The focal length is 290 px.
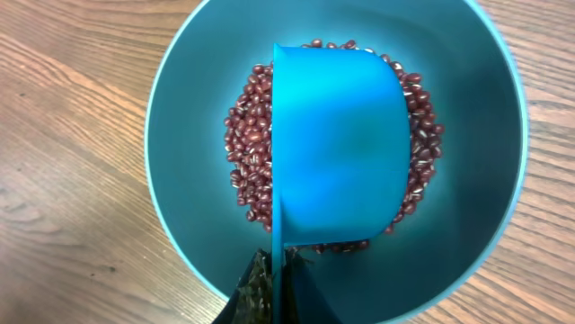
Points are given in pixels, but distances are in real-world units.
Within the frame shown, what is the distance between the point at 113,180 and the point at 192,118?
16.2 centimetres

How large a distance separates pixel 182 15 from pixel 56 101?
17.2 cm

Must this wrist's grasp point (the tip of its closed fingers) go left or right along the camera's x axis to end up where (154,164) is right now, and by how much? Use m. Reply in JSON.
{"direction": "left", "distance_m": 0.069}

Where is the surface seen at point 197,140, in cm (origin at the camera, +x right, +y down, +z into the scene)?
(-5.5, -1.2, 18.1)

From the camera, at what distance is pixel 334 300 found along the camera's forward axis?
137 mm

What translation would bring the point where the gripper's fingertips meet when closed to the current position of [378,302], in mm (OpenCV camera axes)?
(41, 28, 32)

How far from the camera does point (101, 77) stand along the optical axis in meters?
0.288

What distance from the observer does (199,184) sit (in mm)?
178

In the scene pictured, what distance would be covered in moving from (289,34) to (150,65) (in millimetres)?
160

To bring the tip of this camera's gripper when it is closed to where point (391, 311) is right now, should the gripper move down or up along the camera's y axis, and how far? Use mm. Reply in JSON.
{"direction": "down", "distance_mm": 28}

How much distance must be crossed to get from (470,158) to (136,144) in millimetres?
268

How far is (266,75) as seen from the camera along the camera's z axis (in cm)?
18.5

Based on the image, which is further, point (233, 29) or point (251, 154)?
point (251, 154)

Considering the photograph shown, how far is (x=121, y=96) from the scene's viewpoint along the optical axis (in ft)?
0.920

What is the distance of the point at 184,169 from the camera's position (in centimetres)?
17.1

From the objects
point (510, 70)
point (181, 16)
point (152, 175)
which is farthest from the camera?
point (181, 16)

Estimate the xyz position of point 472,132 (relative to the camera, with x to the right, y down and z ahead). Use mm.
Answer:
(87, -13, 134)

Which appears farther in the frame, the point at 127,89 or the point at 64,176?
the point at 64,176

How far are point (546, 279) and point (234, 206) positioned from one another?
206mm

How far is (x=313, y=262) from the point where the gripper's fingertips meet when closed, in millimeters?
82

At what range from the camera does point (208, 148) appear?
0.621ft

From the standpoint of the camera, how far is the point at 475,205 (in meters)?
0.124

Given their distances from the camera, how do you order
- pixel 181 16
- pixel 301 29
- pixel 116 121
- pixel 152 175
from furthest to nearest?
pixel 116 121 > pixel 181 16 > pixel 301 29 > pixel 152 175

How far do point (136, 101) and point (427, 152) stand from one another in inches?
9.98

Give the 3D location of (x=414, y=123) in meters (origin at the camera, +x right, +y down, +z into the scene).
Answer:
(0.072, -0.020, 0.161)

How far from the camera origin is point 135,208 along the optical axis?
0.907 ft

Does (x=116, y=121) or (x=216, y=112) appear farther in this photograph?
(x=116, y=121)
